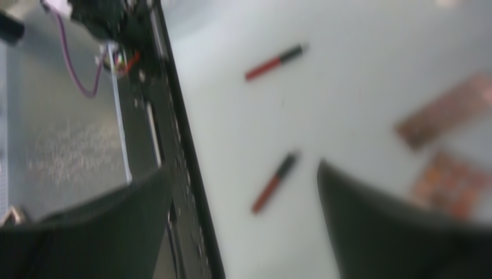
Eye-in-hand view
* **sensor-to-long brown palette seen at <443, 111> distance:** 325mm.
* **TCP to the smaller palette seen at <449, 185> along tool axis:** 67mm.
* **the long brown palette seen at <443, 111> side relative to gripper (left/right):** Right.
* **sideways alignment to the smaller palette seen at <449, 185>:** 251mm to the right.
